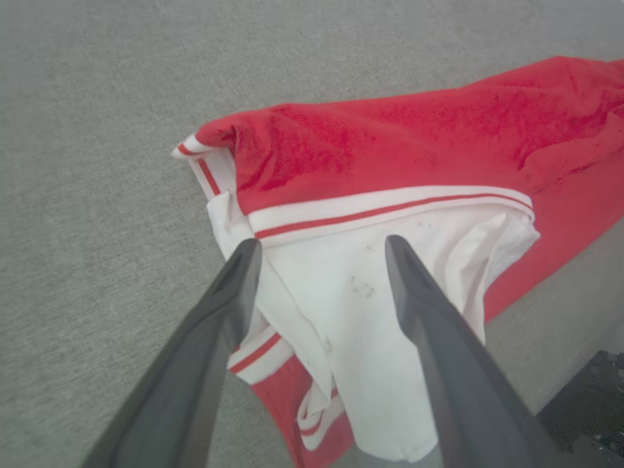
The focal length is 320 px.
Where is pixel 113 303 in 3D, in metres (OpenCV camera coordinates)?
(-0.094, 0.033, 0.159)

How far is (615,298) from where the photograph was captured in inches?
8.05

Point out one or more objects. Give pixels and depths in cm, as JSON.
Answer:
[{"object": "garment", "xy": [417, 129], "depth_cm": 21.0}, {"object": "white sleeve", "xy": [379, 286], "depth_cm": 15.5}]

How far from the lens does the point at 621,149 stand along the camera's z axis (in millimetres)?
231

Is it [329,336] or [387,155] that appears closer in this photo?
[329,336]

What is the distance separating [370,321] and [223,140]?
114 mm

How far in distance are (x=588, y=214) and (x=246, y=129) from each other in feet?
0.779

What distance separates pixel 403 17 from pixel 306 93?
0.139 meters

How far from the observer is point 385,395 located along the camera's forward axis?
142mm

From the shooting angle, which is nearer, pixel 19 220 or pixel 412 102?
pixel 19 220

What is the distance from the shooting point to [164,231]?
174 mm

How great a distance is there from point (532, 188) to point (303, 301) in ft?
0.574

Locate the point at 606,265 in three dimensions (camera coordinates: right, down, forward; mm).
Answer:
(213, 23, 210)

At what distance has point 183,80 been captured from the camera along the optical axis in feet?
0.711

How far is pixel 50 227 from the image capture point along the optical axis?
0.170 metres

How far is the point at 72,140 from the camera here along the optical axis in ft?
0.628

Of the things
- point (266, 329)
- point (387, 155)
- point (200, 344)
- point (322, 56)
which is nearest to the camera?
point (200, 344)

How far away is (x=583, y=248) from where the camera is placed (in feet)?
0.649
